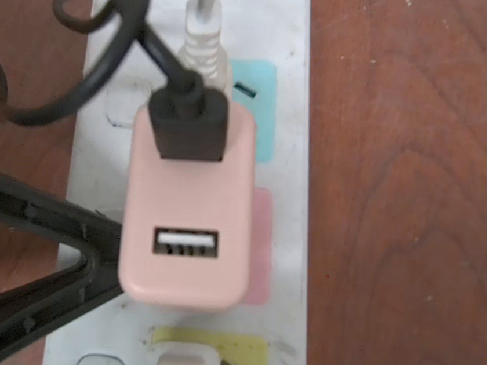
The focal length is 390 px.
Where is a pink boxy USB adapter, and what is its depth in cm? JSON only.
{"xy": [188, 233], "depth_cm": 7.5}
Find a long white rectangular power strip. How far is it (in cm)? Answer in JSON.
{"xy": [290, 180], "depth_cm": 12.5}
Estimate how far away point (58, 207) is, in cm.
9.9
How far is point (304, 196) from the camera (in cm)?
12.5
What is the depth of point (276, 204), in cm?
12.4
